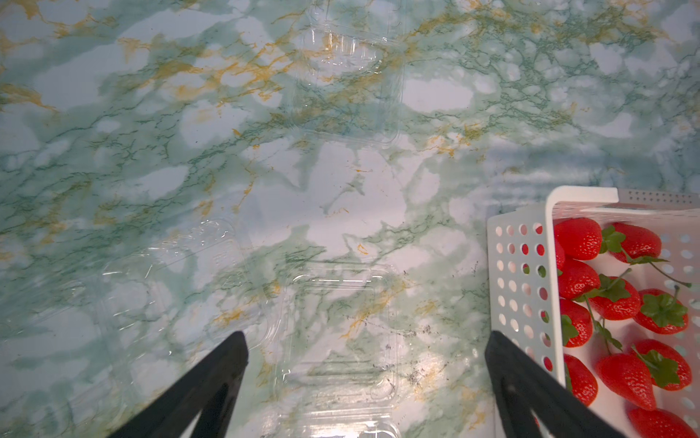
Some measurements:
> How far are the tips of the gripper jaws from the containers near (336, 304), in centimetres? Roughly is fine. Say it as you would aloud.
Thirteen centimetres.
